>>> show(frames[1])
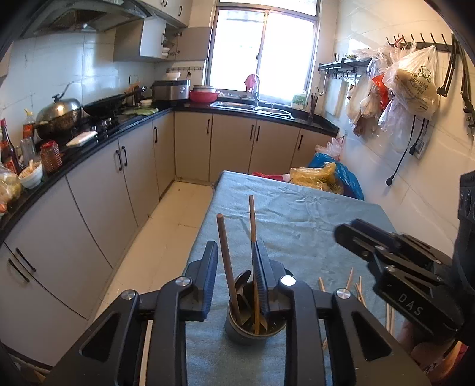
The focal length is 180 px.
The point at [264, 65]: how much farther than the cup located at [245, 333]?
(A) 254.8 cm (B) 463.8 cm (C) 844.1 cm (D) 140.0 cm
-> D
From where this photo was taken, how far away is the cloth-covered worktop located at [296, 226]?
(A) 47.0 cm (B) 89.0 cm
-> A
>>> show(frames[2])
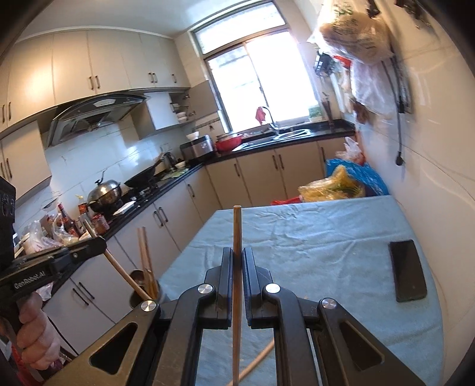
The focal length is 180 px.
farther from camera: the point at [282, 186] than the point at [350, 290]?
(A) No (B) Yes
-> B
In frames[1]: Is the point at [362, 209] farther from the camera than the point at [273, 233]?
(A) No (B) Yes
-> B
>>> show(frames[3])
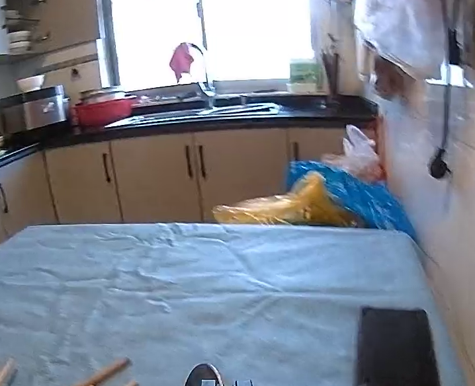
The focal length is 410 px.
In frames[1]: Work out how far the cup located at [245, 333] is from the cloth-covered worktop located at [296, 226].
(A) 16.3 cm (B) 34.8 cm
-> B
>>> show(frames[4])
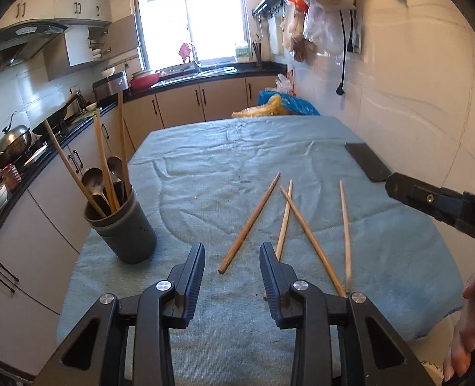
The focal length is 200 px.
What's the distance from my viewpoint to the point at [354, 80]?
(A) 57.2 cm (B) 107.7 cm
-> A
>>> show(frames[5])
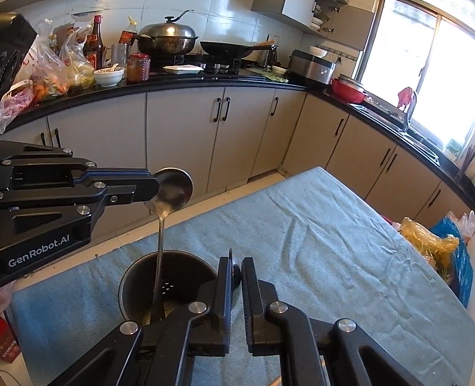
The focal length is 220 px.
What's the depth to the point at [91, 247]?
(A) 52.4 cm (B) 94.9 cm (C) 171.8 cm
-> B
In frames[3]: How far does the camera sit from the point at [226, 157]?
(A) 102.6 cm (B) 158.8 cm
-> B
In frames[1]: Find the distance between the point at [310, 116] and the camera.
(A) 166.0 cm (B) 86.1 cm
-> A
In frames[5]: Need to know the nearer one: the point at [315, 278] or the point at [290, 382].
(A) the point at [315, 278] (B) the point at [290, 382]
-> B
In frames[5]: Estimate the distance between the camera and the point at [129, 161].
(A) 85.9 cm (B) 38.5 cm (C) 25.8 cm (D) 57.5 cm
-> A
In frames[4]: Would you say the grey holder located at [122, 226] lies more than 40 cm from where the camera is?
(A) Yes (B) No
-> B
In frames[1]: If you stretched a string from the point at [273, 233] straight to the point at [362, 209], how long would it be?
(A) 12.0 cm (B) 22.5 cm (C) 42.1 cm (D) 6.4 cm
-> C
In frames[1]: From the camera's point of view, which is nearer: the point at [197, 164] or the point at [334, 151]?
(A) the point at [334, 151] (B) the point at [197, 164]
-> A
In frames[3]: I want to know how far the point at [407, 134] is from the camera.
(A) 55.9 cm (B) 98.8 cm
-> B
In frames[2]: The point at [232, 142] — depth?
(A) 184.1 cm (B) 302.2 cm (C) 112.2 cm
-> A
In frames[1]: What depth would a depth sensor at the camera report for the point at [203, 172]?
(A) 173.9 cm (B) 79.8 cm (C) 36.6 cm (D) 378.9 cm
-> A
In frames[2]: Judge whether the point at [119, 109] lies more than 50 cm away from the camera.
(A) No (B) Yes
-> B
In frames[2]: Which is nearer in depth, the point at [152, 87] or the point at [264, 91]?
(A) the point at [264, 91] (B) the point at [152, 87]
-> B
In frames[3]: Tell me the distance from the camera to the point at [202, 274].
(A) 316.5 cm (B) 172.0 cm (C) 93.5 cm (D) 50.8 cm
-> D
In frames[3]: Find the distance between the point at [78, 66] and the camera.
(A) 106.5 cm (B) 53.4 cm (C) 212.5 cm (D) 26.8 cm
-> C
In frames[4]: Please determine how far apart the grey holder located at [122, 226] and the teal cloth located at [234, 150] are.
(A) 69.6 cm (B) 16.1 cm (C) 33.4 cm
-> C
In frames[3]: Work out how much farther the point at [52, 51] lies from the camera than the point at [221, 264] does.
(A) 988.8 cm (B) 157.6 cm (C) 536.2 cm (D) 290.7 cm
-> B
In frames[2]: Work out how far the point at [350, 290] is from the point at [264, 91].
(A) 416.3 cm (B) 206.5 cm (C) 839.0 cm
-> B
